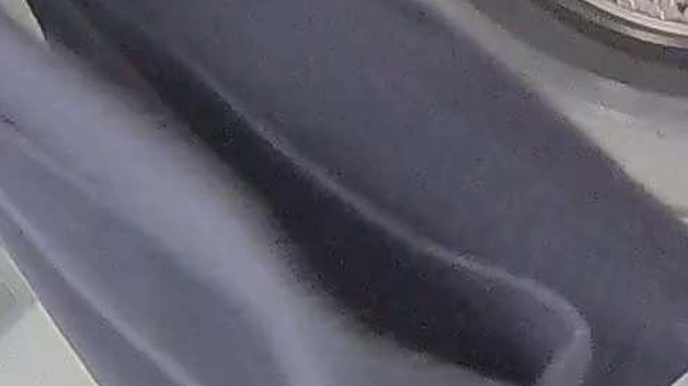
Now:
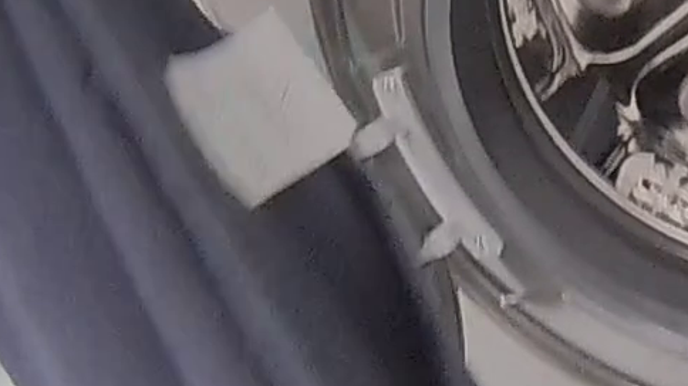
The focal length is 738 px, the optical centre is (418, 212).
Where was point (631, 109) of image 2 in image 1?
out of view
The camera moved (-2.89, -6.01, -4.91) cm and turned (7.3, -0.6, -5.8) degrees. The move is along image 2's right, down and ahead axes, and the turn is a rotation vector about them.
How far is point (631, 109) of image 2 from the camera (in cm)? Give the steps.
Same point in image 1: out of view, so can't triangulate
Depth ≈ 68.5 cm
